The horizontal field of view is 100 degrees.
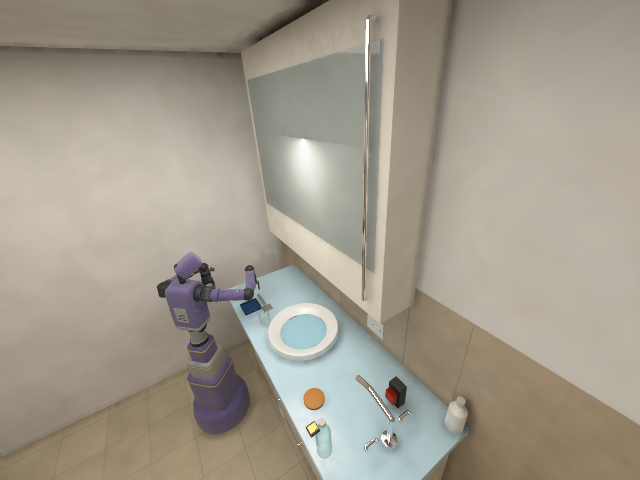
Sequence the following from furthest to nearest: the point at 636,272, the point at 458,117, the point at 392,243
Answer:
the point at 392,243, the point at 458,117, the point at 636,272

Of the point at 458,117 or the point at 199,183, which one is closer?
the point at 458,117

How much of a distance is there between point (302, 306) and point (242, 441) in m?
1.145

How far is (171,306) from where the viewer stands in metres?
1.696

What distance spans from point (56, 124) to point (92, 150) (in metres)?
0.196

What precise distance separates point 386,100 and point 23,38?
1.740 meters

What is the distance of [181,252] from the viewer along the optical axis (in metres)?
2.197

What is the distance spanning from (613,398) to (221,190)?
7.652ft

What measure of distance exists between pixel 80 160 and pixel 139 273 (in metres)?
0.870

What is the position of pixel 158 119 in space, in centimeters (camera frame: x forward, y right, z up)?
(180.2, -109.1, 81.4)

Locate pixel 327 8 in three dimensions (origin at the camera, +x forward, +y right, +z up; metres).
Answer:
(0.905, 0.025, 0.786)

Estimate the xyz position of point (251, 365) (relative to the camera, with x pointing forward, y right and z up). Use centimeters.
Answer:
(261.6, -67.2, -123.1)

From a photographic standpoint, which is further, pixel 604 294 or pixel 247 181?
pixel 247 181

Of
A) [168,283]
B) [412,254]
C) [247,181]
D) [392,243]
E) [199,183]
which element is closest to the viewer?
[392,243]

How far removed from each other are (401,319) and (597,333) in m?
0.780

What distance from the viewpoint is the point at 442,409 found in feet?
4.253

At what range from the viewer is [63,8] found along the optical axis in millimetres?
947

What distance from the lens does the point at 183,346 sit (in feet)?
8.258

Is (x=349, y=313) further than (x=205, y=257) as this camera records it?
No

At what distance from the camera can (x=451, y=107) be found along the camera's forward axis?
0.869m

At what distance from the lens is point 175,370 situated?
100.92 inches

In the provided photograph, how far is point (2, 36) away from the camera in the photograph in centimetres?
120.6

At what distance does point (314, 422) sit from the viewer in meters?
1.262
